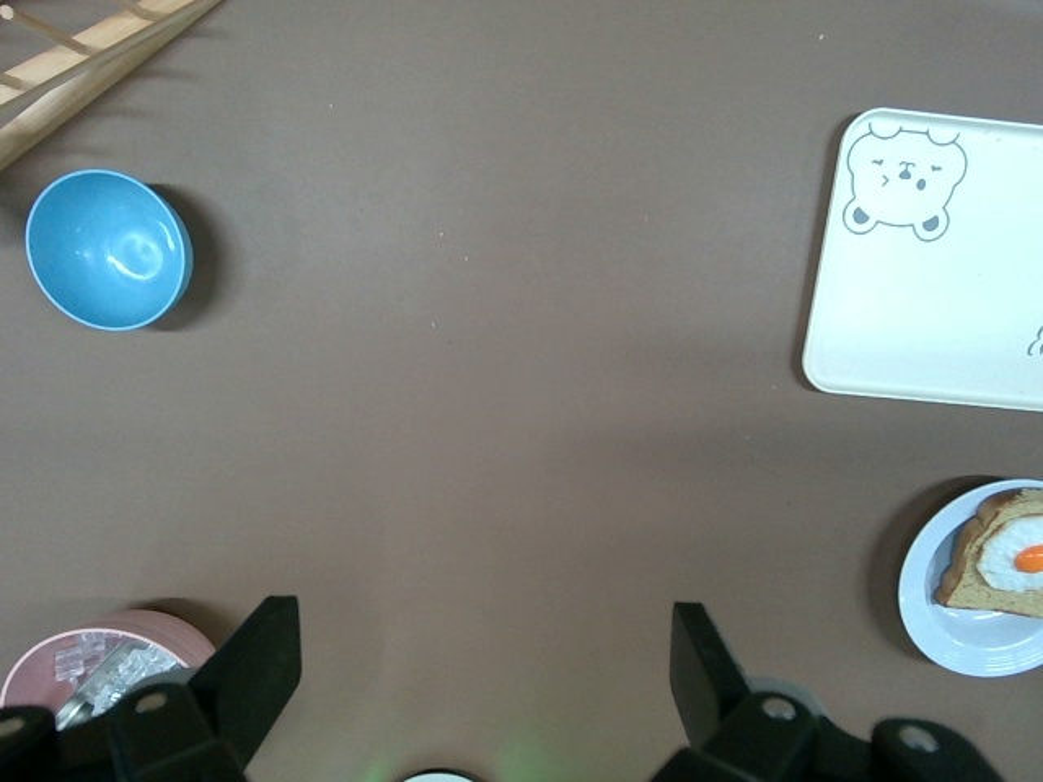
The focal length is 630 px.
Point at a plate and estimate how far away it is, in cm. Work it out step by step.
Location: (924, 302)
Opposite edges: (921, 400), (946, 116)
Size in pixels = √((946 - 921)² + (400 - 116)²) = 285 px
Actual size ≈ 27.1 cm
Distance from the camera = focal length · actual size / size in pixels = 630 · 27.1 / 285 = 59.9 cm
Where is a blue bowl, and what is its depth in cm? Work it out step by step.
Location: (106, 245)
Opposite edges: (53, 303), (158, 198)
Size in pixels = √((158 - 53)² + (303 - 198)²) = 148 px
Actual size ≈ 13.3 cm
Distance from the camera = focal length · actual size / size in pixels = 630 · 13.3 / 148 = 56.6 cm
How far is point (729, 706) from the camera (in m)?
0.11
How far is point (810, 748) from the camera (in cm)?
9.8
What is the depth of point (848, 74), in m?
0.58
